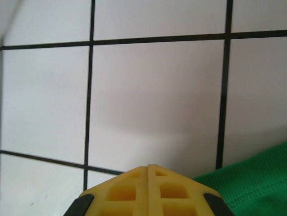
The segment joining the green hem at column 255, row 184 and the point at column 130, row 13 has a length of 13.9 centimetres.
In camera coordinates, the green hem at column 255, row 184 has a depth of 10.0 centimetres.
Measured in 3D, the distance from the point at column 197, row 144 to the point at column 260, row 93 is 5.0 centimetres.
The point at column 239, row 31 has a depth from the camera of 11.0 centimetres.
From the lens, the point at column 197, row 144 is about 11.9 centimetres away.
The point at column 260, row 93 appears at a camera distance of 10.7 centimetres.
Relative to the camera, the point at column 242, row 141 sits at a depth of 11.1 centimetres.
